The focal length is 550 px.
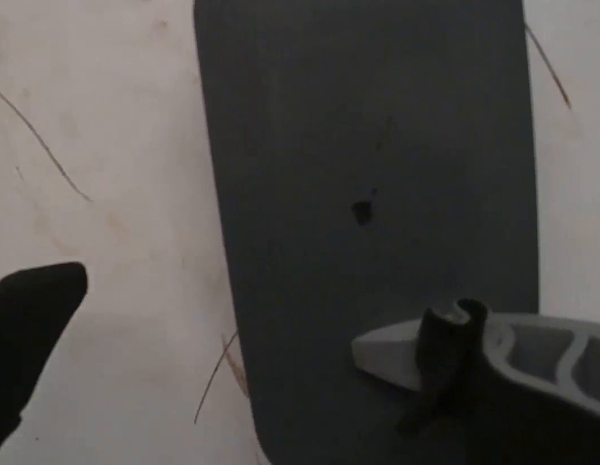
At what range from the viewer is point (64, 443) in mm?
150

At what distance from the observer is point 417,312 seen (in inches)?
4.16

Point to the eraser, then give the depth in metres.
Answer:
(365, 173), 0.097 metres

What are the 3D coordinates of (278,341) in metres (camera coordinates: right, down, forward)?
(-0.004, 0.021, 0.110)

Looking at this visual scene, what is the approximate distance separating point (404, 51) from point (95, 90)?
7.0cm

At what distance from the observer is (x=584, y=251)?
0.128 m

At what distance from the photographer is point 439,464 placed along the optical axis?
0.119m

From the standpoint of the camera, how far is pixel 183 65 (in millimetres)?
115

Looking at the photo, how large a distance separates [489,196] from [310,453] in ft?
0.211

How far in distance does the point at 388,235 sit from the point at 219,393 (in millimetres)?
68

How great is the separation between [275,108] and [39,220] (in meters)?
0.071

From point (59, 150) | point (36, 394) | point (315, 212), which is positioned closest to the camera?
point (315, 212)

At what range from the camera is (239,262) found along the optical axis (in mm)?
106

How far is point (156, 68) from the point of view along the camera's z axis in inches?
4.56

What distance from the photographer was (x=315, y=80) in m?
0.093

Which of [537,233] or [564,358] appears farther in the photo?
[537,233]

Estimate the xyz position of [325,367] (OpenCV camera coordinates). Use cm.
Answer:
(0.5, 2.6, 11.1)

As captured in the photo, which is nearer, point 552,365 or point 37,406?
point 552,365
